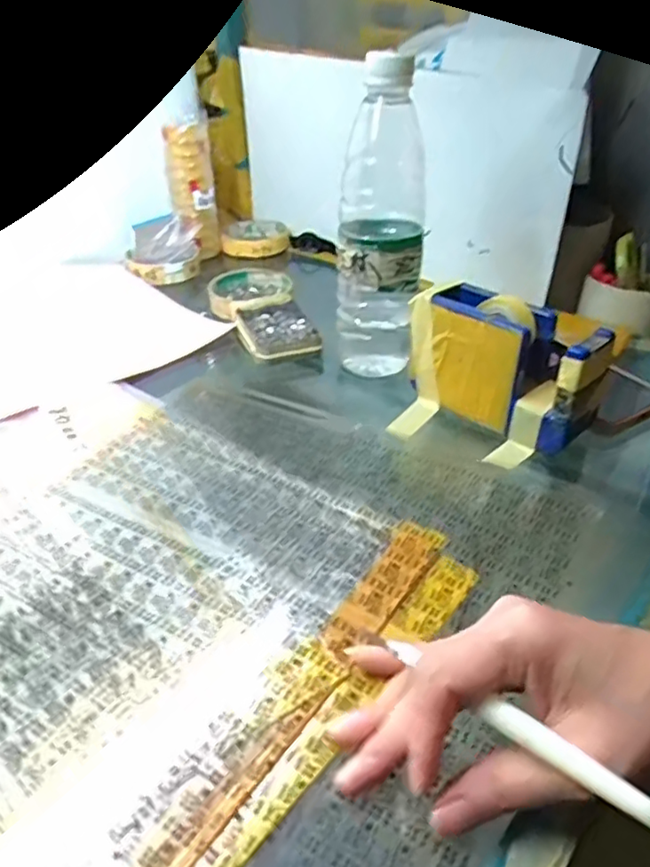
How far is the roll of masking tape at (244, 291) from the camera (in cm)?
62.6
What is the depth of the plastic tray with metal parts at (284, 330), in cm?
56.2
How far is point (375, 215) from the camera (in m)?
0.45
